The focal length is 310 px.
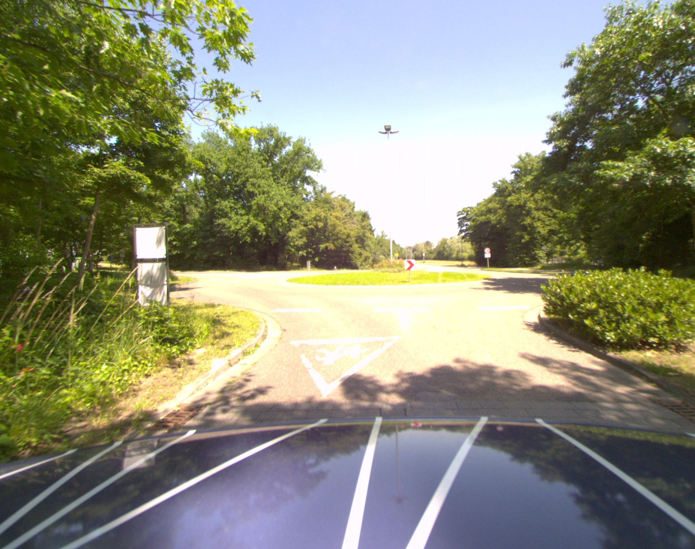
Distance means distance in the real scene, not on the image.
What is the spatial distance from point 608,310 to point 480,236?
158ft

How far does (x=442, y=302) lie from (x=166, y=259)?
28.8 ft

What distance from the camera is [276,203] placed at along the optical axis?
117 ft

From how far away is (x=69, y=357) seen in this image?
4.20 meters

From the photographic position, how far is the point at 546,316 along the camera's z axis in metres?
5.98

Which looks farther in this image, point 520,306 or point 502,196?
point 502,196

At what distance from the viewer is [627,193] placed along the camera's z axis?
957cm

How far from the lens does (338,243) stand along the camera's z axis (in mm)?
41617

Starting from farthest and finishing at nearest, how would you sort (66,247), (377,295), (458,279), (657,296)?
(66,247) → (458,279) → (377,295) → (657,296)

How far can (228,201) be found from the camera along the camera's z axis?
38216mm

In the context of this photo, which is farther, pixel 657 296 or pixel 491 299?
pixel 491 299

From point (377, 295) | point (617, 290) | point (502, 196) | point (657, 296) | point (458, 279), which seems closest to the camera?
point (657, 296)

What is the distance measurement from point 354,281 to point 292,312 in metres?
7.65

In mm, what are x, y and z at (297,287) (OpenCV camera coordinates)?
(-2544, 650, 16838)

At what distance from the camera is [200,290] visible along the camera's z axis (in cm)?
1817

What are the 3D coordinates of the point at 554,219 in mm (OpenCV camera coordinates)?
(22799, -6038, 31923)

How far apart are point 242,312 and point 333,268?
93.2ft

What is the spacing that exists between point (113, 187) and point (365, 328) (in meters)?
13.4

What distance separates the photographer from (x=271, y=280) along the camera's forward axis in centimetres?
2305

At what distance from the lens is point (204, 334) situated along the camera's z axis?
245 inches

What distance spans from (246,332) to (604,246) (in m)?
28.0

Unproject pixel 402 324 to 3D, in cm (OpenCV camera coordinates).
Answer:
(134, 119, 747)

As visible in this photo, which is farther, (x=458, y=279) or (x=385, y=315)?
(x=458, y=279)
